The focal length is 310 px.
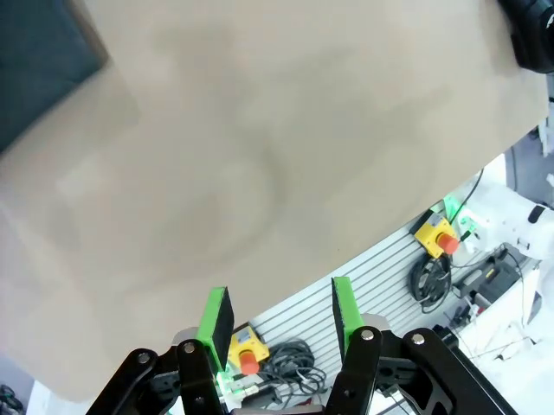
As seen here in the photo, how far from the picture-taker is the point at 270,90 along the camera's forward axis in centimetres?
33.8

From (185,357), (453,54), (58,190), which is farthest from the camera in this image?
(453,54)

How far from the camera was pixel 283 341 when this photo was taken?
2.290 feet

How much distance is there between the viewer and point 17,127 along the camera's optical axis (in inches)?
8.46

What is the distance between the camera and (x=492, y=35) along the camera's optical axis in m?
0.383

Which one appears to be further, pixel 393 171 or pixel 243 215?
pixel 393 171

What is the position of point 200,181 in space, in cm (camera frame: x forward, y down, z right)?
(35.8, -3.6, -9.2)

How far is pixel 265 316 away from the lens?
2.131ft

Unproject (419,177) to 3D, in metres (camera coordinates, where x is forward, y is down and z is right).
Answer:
(0.448, -0.055, 0.215)

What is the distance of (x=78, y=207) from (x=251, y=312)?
28.6 centimetres

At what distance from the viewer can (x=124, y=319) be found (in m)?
0.400

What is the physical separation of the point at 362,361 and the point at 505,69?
0.592 metres

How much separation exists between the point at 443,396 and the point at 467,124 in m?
0.492

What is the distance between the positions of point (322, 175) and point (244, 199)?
0.104 metres

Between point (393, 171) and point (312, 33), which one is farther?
point (393, 171)

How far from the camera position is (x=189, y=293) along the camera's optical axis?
1.357 ft

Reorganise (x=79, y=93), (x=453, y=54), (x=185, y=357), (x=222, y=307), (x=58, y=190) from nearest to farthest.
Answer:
(x=185, y=357) → (x=222, y=307) → (x=79, y=93) → (x=58, y=190) → (x=453, y=54)

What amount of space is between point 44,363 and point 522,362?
4.277ft

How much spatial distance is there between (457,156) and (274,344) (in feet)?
1.827

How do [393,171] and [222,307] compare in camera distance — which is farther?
[393,171]

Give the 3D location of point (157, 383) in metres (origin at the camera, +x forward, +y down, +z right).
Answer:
(0.093, 0.059, -0.042)

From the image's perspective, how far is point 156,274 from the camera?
0.387 m

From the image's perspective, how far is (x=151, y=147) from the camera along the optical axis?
12.81 inches
